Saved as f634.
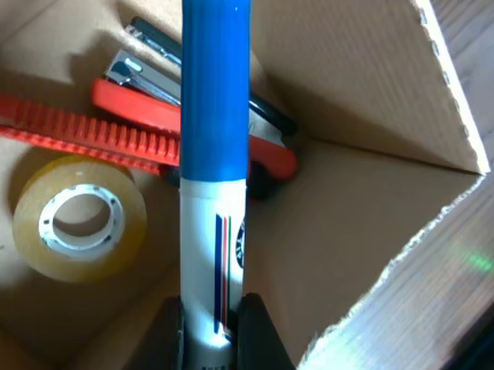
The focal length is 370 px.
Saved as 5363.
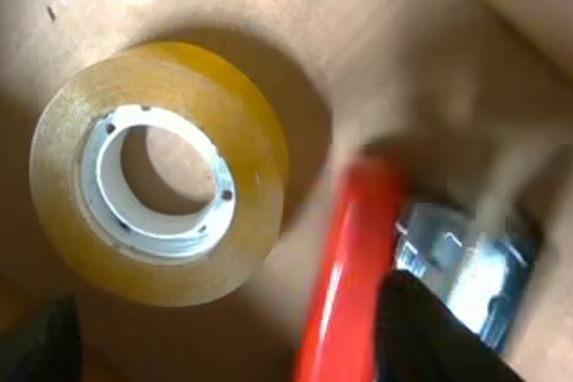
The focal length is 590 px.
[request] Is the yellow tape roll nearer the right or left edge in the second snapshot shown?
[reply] Left
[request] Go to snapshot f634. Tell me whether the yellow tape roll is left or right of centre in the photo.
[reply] Left
